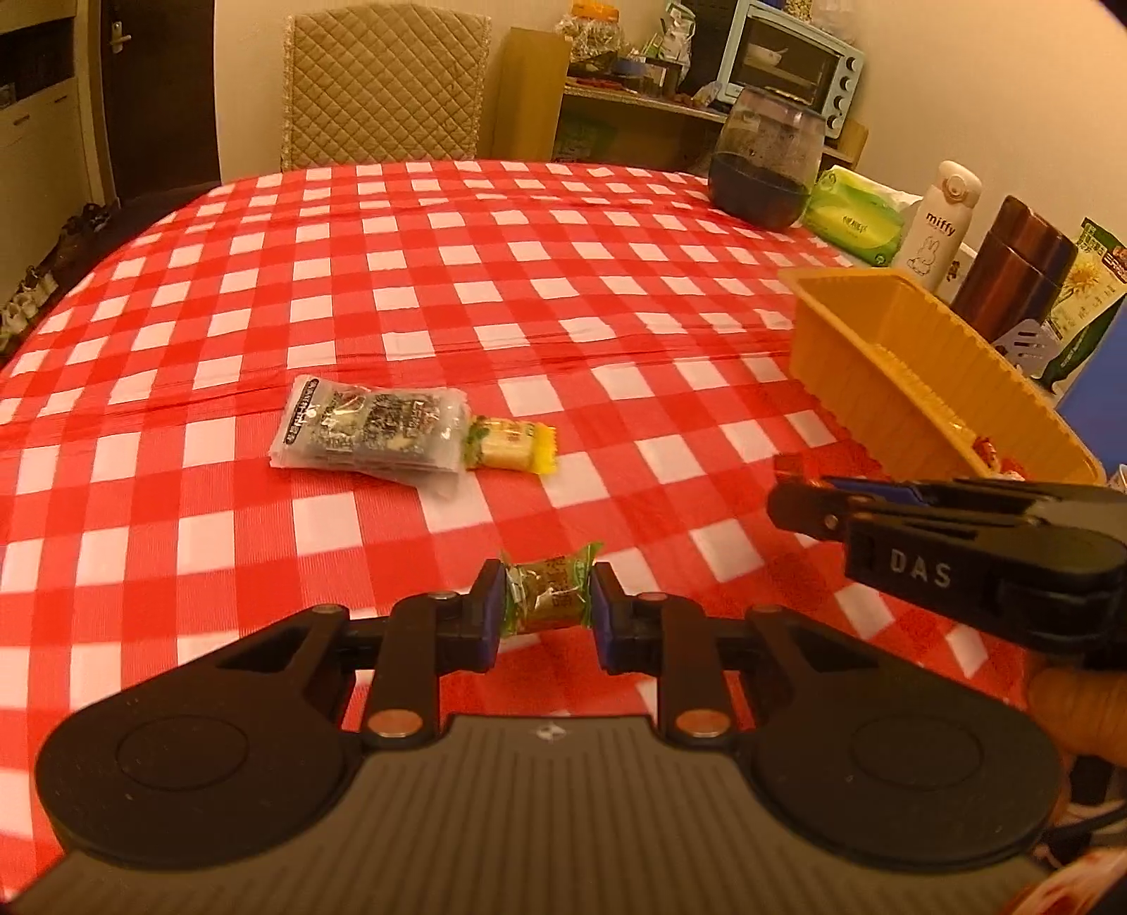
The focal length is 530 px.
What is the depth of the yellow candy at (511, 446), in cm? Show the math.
Actual size ~ 2.4 cm
Edges: (509, 470), (514, 420)
Apparent size = sqrt((514 - 509)**2 + (470 - 420)**2) = 50 px
Distance = focal length * actual size / apparent size = 530 * 2.4 / 50 = 25.4 cm
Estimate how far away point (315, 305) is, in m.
0.300
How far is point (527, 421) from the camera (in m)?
0.259
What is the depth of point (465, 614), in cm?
10.4
